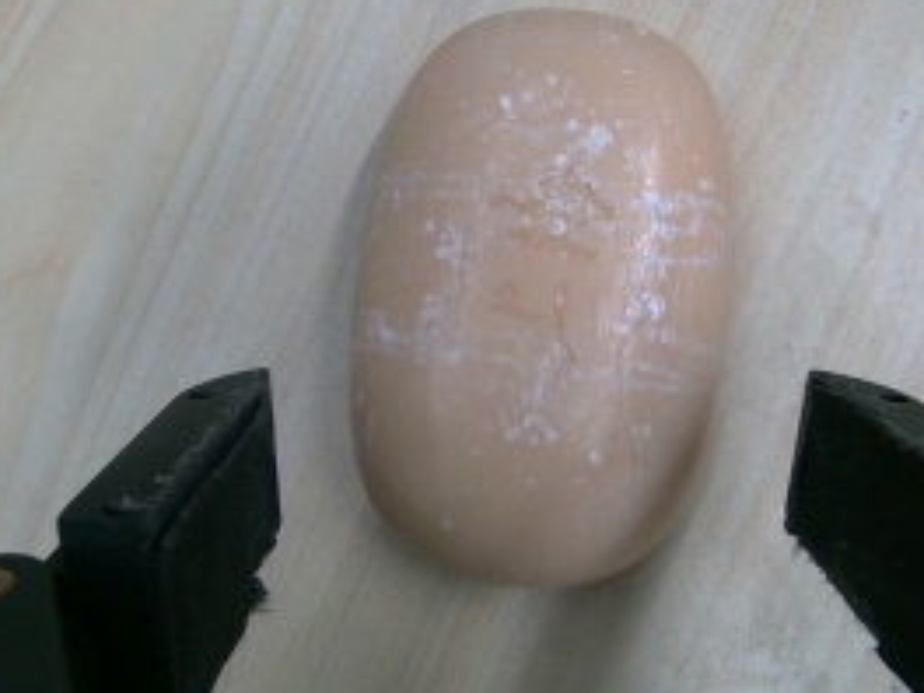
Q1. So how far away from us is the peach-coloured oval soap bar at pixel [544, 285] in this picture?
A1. 10.8 cm

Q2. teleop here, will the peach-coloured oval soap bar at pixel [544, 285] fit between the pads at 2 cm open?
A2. no

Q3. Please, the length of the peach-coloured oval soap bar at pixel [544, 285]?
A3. 8.5 cm

